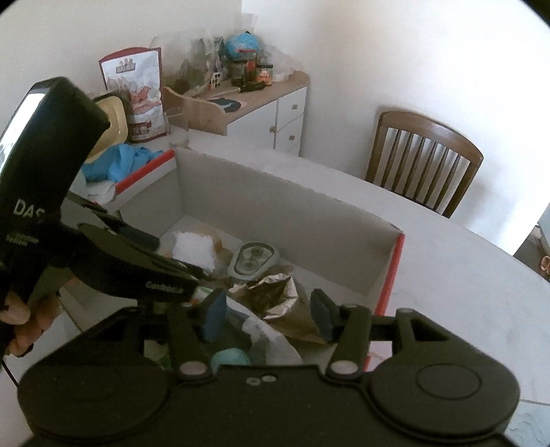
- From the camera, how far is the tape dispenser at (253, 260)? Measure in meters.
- 0.271 meters
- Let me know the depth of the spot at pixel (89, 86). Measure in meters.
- 0.465 meters
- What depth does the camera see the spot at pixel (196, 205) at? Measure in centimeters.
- 33.2 centimeters
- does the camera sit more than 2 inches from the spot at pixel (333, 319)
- Yep
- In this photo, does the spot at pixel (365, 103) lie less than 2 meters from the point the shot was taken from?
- Yep
